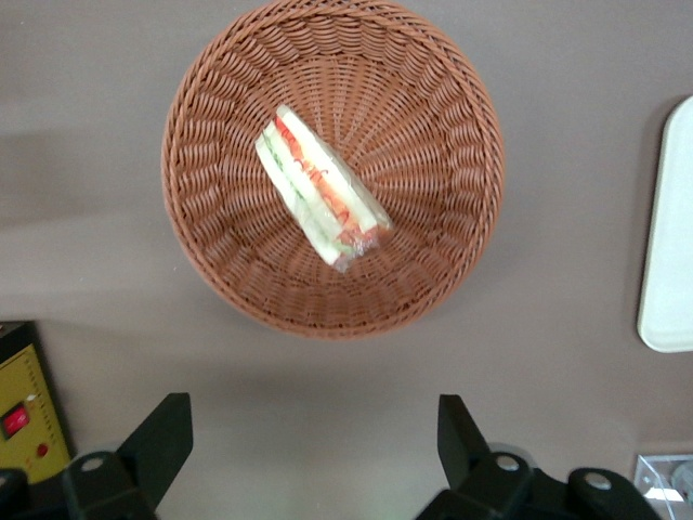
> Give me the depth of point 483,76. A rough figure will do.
about 38 cm
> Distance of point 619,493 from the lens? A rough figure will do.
about 9 cm
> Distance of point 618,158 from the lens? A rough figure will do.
about 40 cm
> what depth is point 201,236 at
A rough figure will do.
about 39 cm
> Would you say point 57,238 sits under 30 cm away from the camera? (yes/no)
no
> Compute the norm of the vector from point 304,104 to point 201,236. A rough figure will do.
about 15 cm
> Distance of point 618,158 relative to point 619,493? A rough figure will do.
about 40 cm
